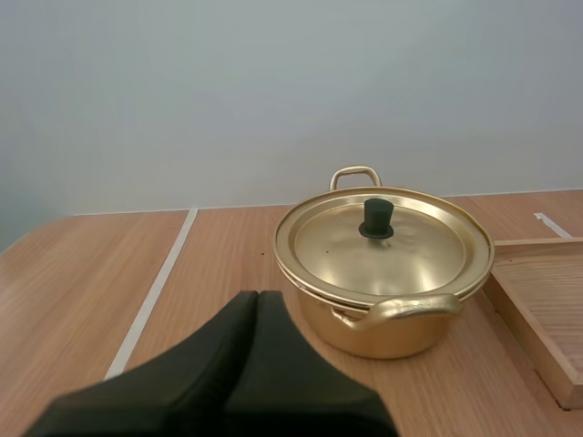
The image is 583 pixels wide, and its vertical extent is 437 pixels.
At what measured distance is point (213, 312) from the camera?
0.318m

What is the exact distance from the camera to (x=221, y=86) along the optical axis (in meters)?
0.417

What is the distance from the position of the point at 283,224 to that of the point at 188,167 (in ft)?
0.726

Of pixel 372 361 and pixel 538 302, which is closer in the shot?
pixel 372 361

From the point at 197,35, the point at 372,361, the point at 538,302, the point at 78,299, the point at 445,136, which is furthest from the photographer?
the point at 445,136

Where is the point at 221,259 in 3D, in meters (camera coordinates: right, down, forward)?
(-0.084, 0.046, 0.391)

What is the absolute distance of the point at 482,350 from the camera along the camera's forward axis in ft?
0.879

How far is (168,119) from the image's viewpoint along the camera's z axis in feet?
1.432

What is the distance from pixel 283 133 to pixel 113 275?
0.838 ft

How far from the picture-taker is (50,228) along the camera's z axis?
472 millimetres

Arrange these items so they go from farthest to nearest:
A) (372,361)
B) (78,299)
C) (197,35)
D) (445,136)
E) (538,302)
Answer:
(445,136), (197,35), (78,299), (538,302), (372,361)

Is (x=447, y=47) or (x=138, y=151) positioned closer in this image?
(x=447, y=47)

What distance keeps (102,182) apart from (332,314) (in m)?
0.391

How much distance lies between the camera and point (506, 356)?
0.861 feet

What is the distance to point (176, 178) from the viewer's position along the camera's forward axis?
477 mm

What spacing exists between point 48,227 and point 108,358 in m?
0.293

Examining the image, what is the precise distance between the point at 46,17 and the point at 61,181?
20.1 cm

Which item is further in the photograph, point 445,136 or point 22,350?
point 445,136

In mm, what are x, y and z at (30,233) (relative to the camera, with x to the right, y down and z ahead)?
(-355, 21, 465)

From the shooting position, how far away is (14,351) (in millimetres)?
289

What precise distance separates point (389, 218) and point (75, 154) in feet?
1.360

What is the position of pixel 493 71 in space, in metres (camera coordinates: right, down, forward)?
(0.229, -0.172, 0.412)

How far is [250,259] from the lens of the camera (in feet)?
1.268
